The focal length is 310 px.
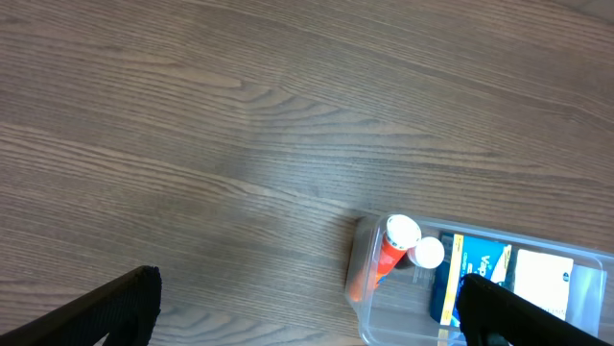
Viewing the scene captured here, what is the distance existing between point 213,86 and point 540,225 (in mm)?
495

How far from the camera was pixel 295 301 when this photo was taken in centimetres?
38.5

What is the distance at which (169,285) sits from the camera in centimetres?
36.3

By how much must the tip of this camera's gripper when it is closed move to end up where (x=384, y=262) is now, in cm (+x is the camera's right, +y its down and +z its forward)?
(7.7, 5.5, 21.5)

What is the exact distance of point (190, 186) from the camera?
0.374m

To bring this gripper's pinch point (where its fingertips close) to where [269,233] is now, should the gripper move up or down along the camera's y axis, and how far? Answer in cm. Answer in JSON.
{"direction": "down", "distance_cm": 4.0}

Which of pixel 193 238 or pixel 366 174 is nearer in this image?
pixel 193 238

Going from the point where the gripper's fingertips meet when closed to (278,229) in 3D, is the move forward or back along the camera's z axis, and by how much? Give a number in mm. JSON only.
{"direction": "forward", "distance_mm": 293}

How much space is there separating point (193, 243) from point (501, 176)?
42.7cm

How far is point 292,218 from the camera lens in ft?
1.284

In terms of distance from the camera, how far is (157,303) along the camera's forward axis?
3.77 inches

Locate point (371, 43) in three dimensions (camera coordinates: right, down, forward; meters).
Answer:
(0.087, -0.177, 0.425)

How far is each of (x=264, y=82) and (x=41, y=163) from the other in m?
0.272

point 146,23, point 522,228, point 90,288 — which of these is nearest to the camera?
point 90,288

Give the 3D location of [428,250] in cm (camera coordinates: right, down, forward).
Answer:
(11.4, 7.3, 29.5)

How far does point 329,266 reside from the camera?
15.56 inches

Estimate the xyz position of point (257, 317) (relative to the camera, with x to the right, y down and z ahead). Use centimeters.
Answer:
(-6.2, 17.5, 37.7)

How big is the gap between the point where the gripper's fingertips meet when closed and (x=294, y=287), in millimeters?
311

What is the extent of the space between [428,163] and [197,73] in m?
0.324

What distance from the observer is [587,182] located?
46.7 centimetres

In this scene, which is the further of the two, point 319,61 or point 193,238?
point 319,61

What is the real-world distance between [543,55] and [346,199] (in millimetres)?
380

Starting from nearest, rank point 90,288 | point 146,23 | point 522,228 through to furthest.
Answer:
point 90,288 < point 146,23 < point 522,228

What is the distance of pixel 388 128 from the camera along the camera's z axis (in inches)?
16.55

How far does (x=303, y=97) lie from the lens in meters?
0.404

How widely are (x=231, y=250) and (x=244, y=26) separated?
0.282 m

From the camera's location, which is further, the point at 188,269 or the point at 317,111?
the point at 317,111
